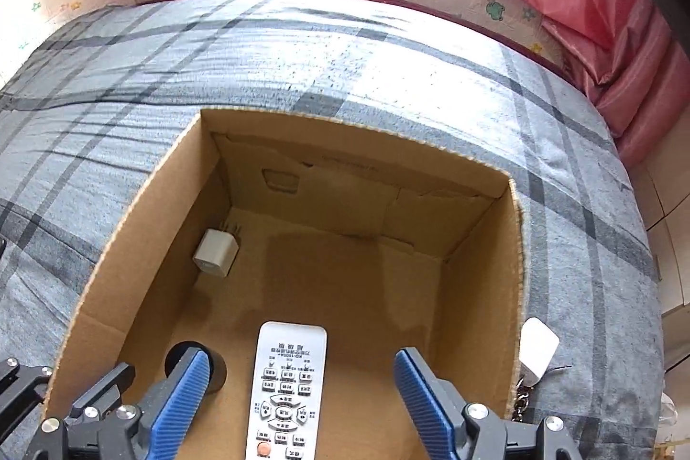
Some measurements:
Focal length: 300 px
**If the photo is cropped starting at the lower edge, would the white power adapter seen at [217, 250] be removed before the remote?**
No

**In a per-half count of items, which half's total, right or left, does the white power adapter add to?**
Left

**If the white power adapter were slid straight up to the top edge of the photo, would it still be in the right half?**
No

